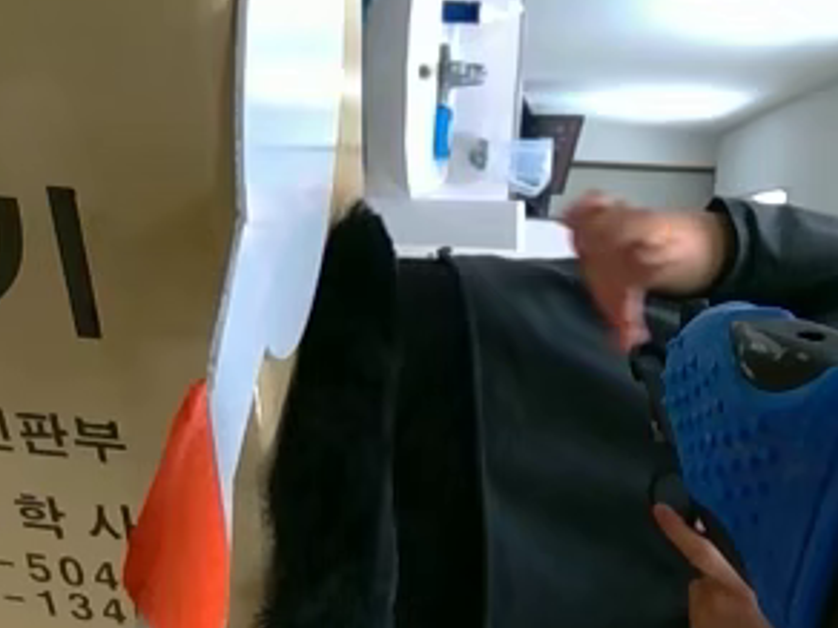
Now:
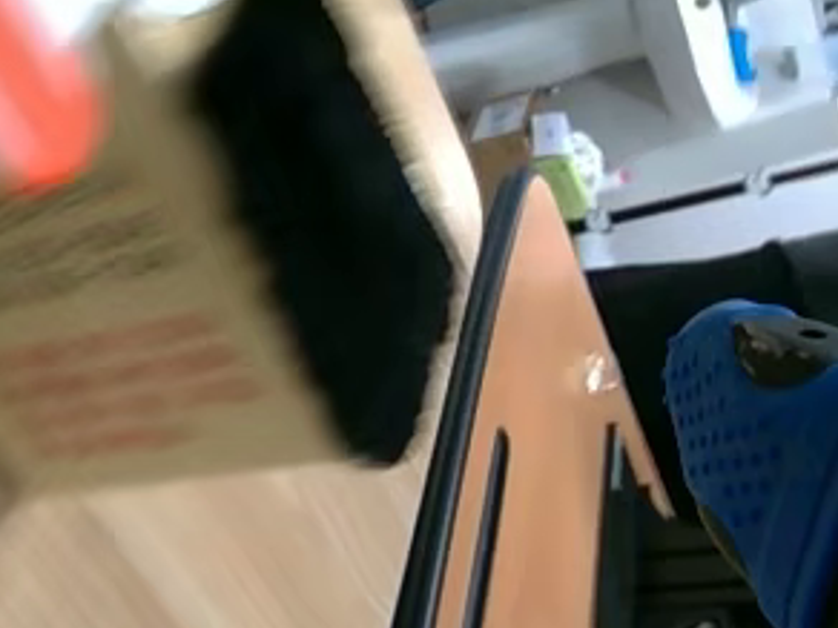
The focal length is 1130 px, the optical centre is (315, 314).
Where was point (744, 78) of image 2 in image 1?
[439, 154]
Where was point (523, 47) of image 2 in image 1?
hidden
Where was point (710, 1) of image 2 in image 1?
[430, 73]
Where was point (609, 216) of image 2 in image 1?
hidden
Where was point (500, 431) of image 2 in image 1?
hidden
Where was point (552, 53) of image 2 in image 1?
hidden
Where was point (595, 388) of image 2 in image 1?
hidden
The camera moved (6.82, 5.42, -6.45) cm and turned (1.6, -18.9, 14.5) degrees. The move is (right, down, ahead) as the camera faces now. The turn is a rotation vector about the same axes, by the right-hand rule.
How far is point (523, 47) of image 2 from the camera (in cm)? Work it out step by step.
In image 1: hidden, so can't triangulate
Depth by eye ~ 241.7 cm
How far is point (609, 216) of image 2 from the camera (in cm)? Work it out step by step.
In image 1: hidden, so can't triangulate
Depth by eye ~ 187.2 cm
